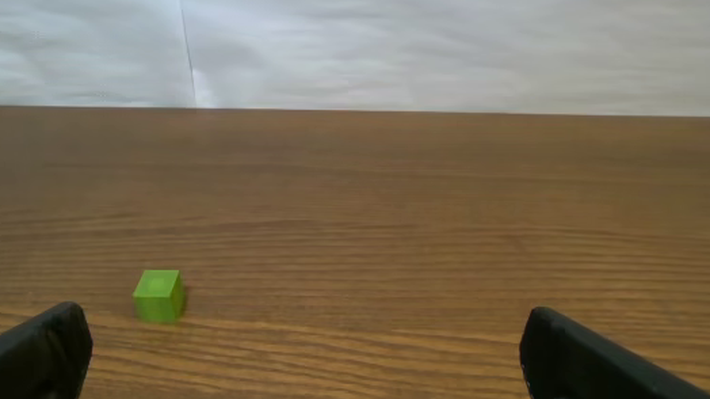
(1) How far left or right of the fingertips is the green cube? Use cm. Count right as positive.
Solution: -10.2
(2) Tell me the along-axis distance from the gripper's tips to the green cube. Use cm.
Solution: 16.1
